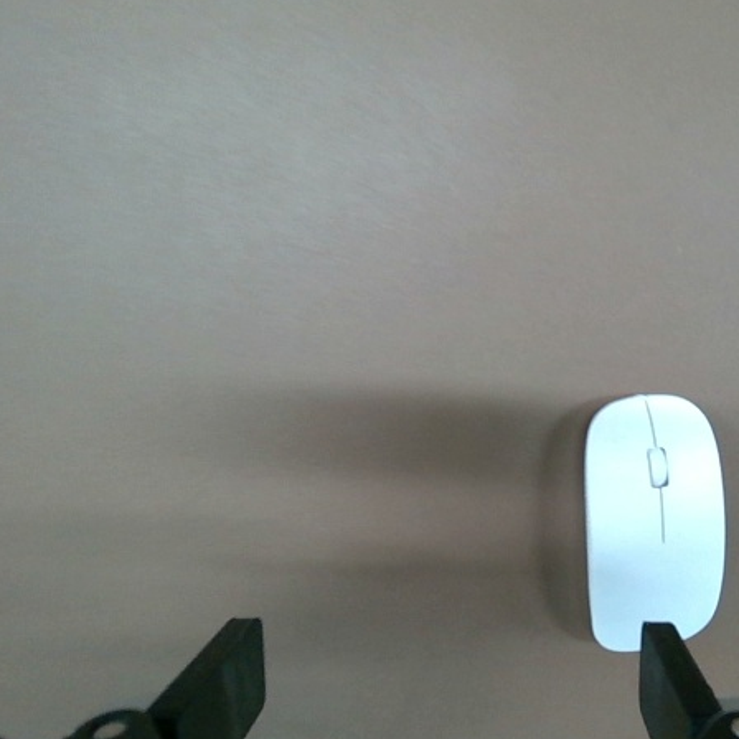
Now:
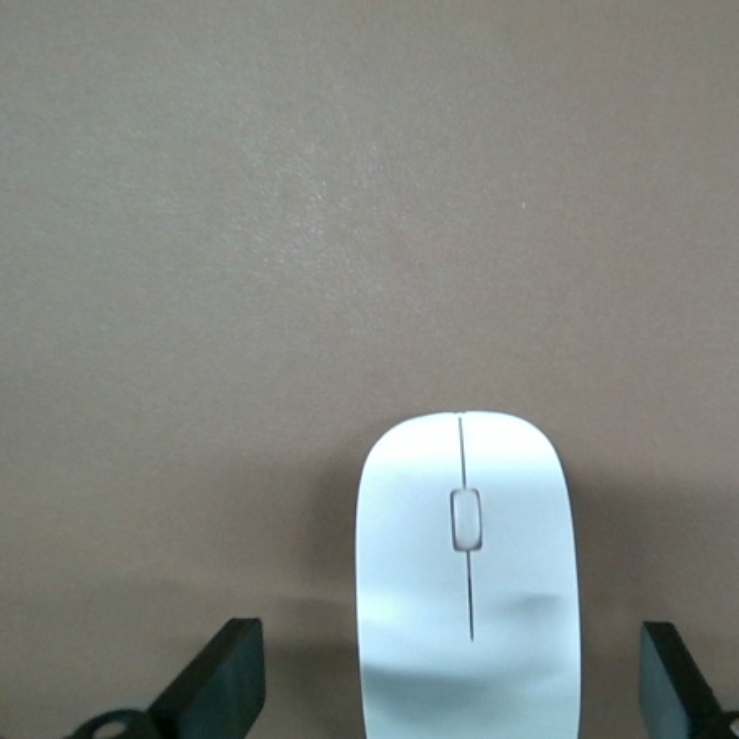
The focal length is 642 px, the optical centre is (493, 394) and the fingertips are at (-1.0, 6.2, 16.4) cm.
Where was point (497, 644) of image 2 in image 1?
[679, 545]
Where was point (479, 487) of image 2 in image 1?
[664, 446]
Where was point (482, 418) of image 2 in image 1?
[662, 399]
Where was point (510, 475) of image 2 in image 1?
[682, 438]
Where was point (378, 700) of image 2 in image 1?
[604, 581]
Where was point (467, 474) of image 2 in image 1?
[656, 438]
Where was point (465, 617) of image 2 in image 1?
[659, 528]
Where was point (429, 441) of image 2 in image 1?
[629, 417]
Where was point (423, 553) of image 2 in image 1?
[632, 489]
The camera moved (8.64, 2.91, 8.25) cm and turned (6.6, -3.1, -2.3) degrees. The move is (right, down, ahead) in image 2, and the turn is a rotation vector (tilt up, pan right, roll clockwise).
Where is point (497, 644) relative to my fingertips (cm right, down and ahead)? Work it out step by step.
Same point in image 1: (679, 545)
Lens distortion: small
Without the rotation = (679, 545) rotated by (-6.6, 3.1, 2.3) degrees = (717, 638)
Parallax in x = 717 - 497 = 220 px
Pixels from centre = 717 - 493 = 224 px
Depth = (focal length * move right - pixels from centre * move ahead) / parallax = (642 * 8.64 - 224 * 8.25) / 220 = (5546.88 - 1848) / 220 = 3698.88 / 220 = 16.8 cm
Right of the camera = (x - centre x) * depth / focal length = (497 - 493) * 16.8 / 642 = 0.1 cm
Down from the camera = (y - centre y) * depth / focal length = (644 - 394) * 16.8 / 642 = 6.5 cm
From the fingertips = (right, down, depth) - fingertips = (0.1, 6.5, 16.8) - (-1.0, 6.2, 16.4) = (1.1, 0.3, 0.4) cm
Between the fingers? yes
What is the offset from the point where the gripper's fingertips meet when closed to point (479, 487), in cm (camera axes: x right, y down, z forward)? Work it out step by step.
Same point in image 1: (664, 446)
Lens distortion: small
Without the rotation = (664, 446) rotated by (-6.6, 3.1, 2.3) degrees = (701, 531)
Parallax in x = 701 - 479 = 222 px
Pixels from centre = 701 - 493 = 208 px
Depth = (focal length * move right - pixels from centre * move ahead) / parallax = (642 * 8.64 - 208 * 8.25) / 222 = (5546.88 - 1716) / 222 = 3830.88 / 222 = 17.3 cm
Right of the camera = (x - centre x) * depth / focal length = (479 - 493) * 17.3 / 642 = -0.4 cm
Down from the camera = (y - centre y) * depth / focal length = (487 - 394) * 17.3 / 642 = 2.5 cm
From the fingertips = (right, down, depth) - fingertips = (-0.4, 2.5, 17.3) - (-1.0, 6.2, 16.4) = (0.6, -3.7, 0.9) cm
Between the fingers? no
